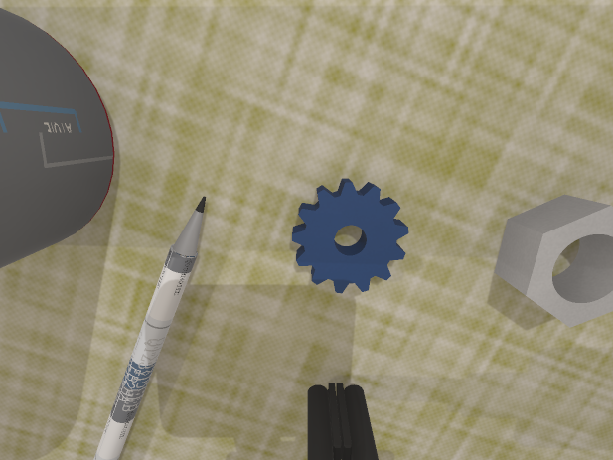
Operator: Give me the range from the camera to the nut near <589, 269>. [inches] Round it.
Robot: 4in
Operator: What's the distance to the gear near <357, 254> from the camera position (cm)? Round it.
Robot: 10cm
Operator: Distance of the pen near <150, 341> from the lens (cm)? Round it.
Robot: 11cm
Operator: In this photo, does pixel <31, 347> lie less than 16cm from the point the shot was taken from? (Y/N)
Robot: Y
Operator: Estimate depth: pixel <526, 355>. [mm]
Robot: 122mm
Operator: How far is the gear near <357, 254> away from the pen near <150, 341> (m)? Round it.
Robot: 0.07m
